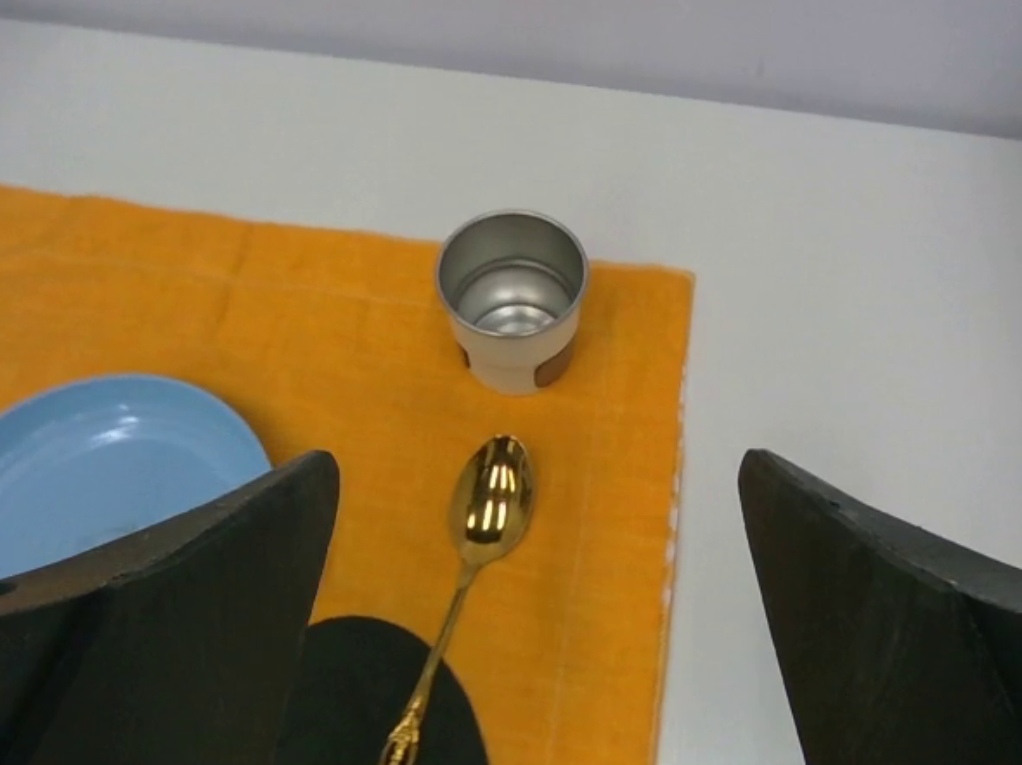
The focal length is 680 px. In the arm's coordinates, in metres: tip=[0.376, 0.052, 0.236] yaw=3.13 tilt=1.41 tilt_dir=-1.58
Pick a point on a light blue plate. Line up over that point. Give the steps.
Light blue plate: pixel (106, 456)
Spot straight below the gripper: (538, 642)
Offset right in the picture: about -0.241 m
Offset up in the picture: about 0.095 m
Picture right, in the arm's axes = (cos(yaw), sin(yaw)) = (cos(3.13), sin(3.13)) = (-1.000, 0.012)
Picture up, in the arm's axes = (-sin(yaw), cos(yaw)) = (-0.012, -1.000)
Move = offset right * picture right + offset up * picture up = -0.241 * (-1.000, 0.012) + 0.095 * (-0.012, -1.000) = (0.240, -0.098) m
Goal = tip + move = (0.376, 0.052) + (0.240, -0.098) = (0.616, -0.046) m
Length of the move = sqrt(0.240^2 + (-0.098)^2) = 0.259 m
Lined up to begin with (within 0.02 m)? 0.259 >= 0.02, so no
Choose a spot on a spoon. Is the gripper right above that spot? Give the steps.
Spoon: pixel (494, 499)
Spot straight below the gripper: (538, 642)
Offset right in the picture: about -0.023 m
Offset up in the picture: about 0.066 m
Picture right, in the arm's axes = (cos(yaw), sin(yaw)) = (cos(3.13), sin(3.13)) = (-1.000, 0.012)
Picture up, in the arm's axes = (-sin(yaw), cos(yaw)) = (-0.012, -1.000)
Move = offset right * picture right + offset up * picture up = -0.023 * (-1.000, 0.012) + 0.066 * (-0.012, -1.000) = (0.022, -0.066) m
Goal = tip + move = (0.376, 0.052) + (0.022, -0.066) = (0.398, -0.014) m
Length of the move = sqrt(0.022^2 + (-0.066)^2) = 0.070 m
Lined up (within 0.02 m)? 0.070 >= 0.02, so no
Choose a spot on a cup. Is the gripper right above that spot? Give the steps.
Cup: pixel (513, 269)
Spot straight below the gripper: (538, 642)
Offset right in the picture: about -0.016 m
Offset up in the picture: about 0.195 m
Picture right, in the arm's axes = (cos(yaw), sin(yaw)) = (cos(3.13), sin(3.13)) = (-1.000, 0.012)
Picture up, in the arm's axes = (-sin(yaw), cos(yaw)) = (-0.012, -1.000)
Move = offset right * picture right + offset up * picture up = -0.016 * (-1.000, 0.012) + 0.195 * (-0.012, -1.000) = (0.014, -0.195) m
Goal = tip + move = (0.376, 0.052) + (0.014, -0.195) = (0.390, -0.143) m
Length of the move = sqrt(0.014^2 + (-0.195)^2) = 0.196 m
Lined up (within 0.02 m)? 0.196 >= 0.02, so no
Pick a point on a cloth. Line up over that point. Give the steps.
Cloth: pixel (317, 329)
Spot straight below the gripper: (538, 642)
Offset right in the picture: about -0.138 m
Offset up in the picture: about 0.181 m
Picture right, in the arm's axes = (cos(yaw), sin(yaw)) = (cos(3.13), sin(3.13)) = (-1.000, 0.012)
Picture up, in the arm's axes = (-sin(yaw), cos(yaw)) = (-0.012, -1.000)
Move = offset right * picture right + offset up * picture up = -0.138 * (-1.000, 0.012) + 0.181 * (-0.012, -1.000) = (0.136, -0.183) m
Goal = tip + move = (0.376, 0.052) + (0.136, -0.183) = (0.512, -0.131) m
Length of the move = sqrt(0.136^2 + (-0.183)^2) = 0.228 m
Lined up to begin with (within 0.02 m)? 0.228 >= 0.02, so no
